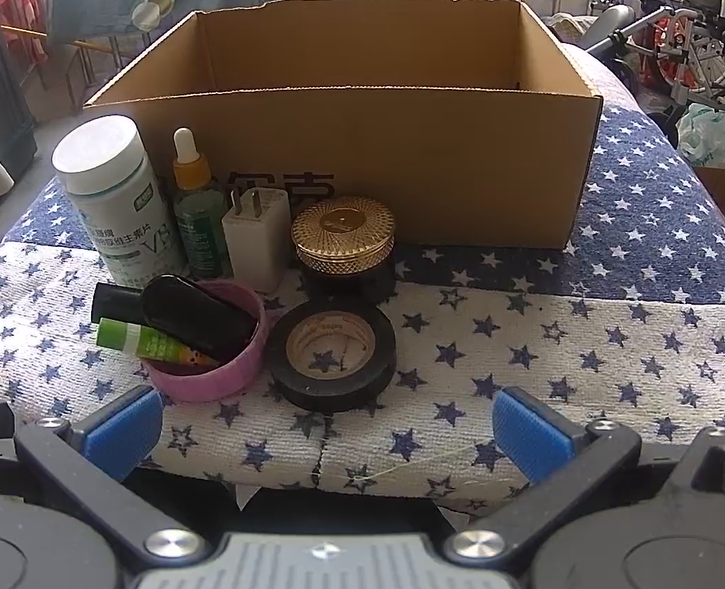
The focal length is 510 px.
Find the white charger. Give the pixel, then the depth in cm.

(x=256, y=238), 29.1 centimeters

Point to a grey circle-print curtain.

There isn't a grey circle-print curtain in this view.

Depth estimate for the gold-lidded jar, please. Give it in cm.

Along the camera's viewing axis, the gold-lidded jar is 27.7 centimeters out.

Taking depth into account, what's the distance between the spot at (x=614, y=43) and the black tape roll located at (x=331, y=354)? Give it in cm.

The spot at (x=614, y=43) and the black tape roll located at (x=331, y=354) are 122.4 centimeters apart.

